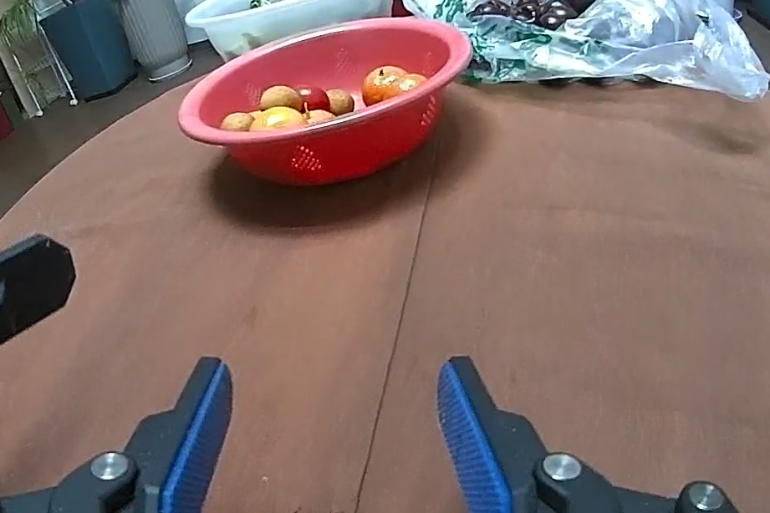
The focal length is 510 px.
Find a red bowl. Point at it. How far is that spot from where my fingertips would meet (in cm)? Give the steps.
Where the fingertips would meet: at (338, 378), depth ~ 12.9 cm
Red bowl: at (347, 147), depth ~ 25.7 cm
Ahead = object depth - fingertip depth = 25.7 - 12.9 = 12.8 cm
Right of the fingertips ~ 0.5 cm
Down from the fingertips ~ -8.2 cm
Total distance = sqrt(ahead**2 + right**2 + down**2) = sqrt(12.8**2 + 0.5**2 + (-8.2)**2) = 15.2 cm
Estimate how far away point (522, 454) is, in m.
0.078
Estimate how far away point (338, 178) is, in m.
0.283
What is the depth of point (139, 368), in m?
0.224
